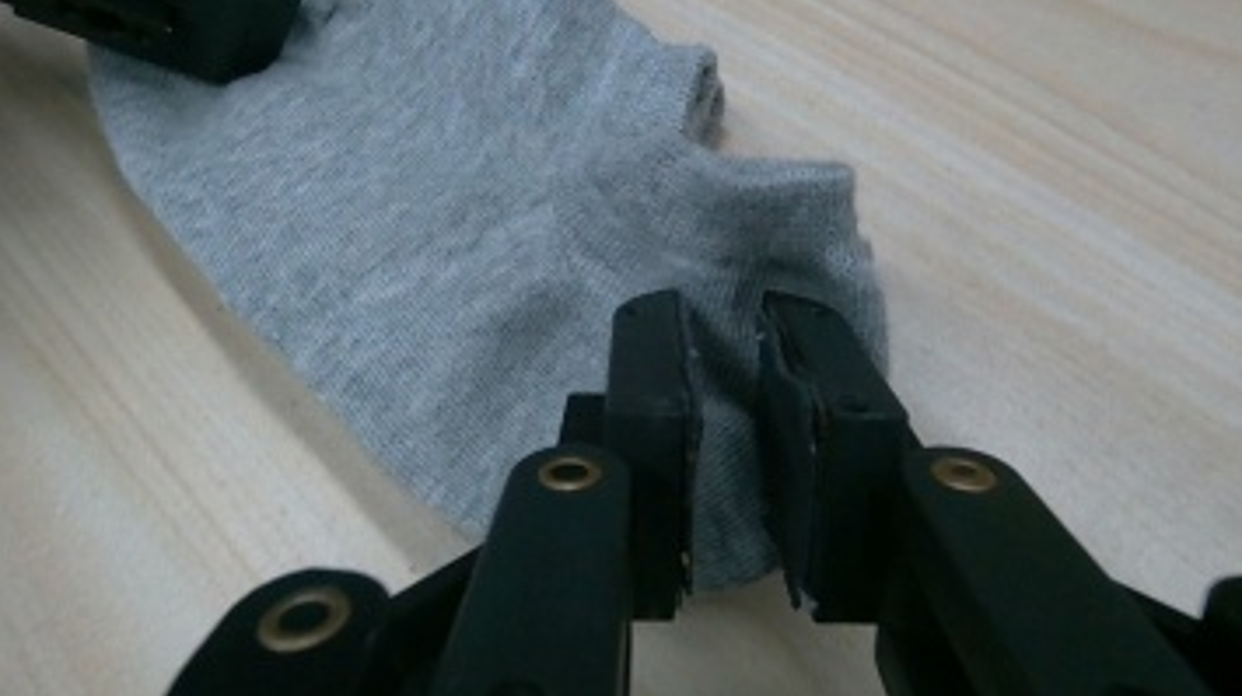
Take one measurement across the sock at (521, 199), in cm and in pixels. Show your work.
Physical size ≈ 7.8 cm
Opposite edges: (340, 414), (656, 40)
Apparent size = √((656 − 340)² + (414 − 40)²) = 490 px
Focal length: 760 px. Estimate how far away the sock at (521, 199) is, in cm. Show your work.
Depth = focal length × physical size ÷ apparent size = 760 × 7.8 ÷ 490 = 12.1 cm
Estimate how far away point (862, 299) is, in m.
0.094
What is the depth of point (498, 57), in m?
0.133
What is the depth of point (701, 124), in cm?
12.3
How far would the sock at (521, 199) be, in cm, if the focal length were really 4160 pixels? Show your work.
Depth = focal length × physical size ÷ apparent size = 4160 × 7.8 ÷ 490 = 66.2 cm
